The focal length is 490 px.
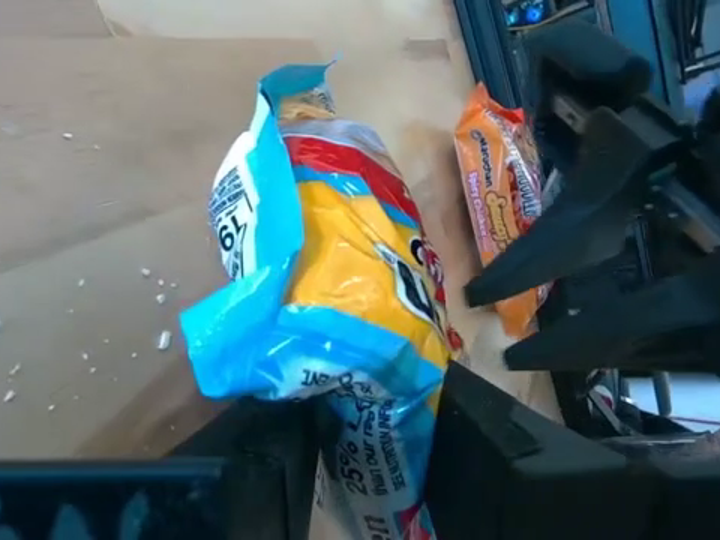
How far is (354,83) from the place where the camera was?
8.59 inches

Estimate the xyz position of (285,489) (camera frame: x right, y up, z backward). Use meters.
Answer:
(-0.010, -0.028, -0.061)

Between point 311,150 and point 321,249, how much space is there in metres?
0.021

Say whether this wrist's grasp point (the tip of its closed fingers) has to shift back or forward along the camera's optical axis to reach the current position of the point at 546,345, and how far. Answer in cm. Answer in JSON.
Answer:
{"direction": "forward", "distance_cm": 4.6}

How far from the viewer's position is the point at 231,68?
150mm

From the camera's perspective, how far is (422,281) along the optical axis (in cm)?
7.7

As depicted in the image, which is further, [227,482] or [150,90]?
[150,90]

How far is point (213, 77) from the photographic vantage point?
0.467 ft

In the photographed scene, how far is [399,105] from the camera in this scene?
0.844 feet

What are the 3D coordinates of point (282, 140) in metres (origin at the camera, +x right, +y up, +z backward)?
(-0.013, 0.022, -0.081)

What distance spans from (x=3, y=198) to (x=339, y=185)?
0.217 feet

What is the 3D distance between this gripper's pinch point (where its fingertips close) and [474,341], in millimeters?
199

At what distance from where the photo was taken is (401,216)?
0.267 feet

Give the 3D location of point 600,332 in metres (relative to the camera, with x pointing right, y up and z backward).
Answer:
(0.072, -0.019, -0.151)

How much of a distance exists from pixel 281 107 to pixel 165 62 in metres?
0.056

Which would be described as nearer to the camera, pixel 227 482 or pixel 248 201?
pixel 227 482

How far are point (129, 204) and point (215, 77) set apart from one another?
0.054 m

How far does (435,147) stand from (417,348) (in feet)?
0.781

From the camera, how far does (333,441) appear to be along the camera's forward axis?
3.16 inches

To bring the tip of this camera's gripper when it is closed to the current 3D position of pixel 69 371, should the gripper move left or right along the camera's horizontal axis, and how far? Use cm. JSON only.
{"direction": "left", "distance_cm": 5.9}

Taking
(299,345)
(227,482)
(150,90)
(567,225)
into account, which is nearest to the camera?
(227,482)

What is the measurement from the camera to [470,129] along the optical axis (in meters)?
0.287

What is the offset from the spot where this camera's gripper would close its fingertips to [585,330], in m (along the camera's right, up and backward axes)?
(0.067, 0.002, -0.043)

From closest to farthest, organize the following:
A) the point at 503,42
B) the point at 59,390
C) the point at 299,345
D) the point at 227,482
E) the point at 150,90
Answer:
1. the point at 227,482
2. the point at 299,345
3. the point at 59,390
4. the point at 150,90
5. the point at 503,42

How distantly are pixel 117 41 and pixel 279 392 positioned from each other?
101 millimetres

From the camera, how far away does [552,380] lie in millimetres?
450

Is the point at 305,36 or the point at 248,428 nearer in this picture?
the point at 248,428
